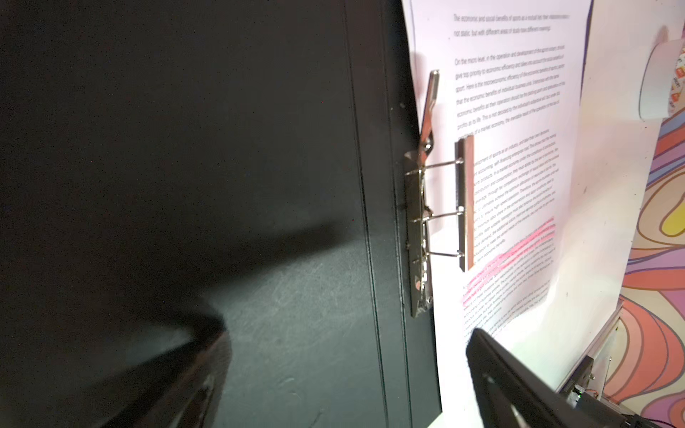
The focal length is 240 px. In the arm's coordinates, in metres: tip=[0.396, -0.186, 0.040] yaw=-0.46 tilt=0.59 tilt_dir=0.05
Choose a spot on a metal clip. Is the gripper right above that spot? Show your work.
Metal clip: at (422, 222)
Where the gripper would land: (313, 312)
Offset right in the image ≈ 0.069 m
Offset up in the image ≈ 0.035 m
Image right, in the arm's axes = (cos(yaw), sin(yaw)) = (cos(-0.46), sin(-0.46)) = (0.896, -0.444)
Image up, in the arm's axes = (-sin(yaw), cos(yaw)) = (0.444, 0.896)
Move = offset right × image right + offset up × image up = 0.069 × (0.896, -0.444) + 0.035 × (0.444, 0.896) = (0.077, 0.001) m
Target = tip + move = (0.396, -0.186) + (0.077, 0.001) = (0.473, -0.185) m
Distance to move = √(0.077² + 0.001²) = 0.077 m
Lined up (within 0.02 m)? 0.077 ≥ 0.02, so no
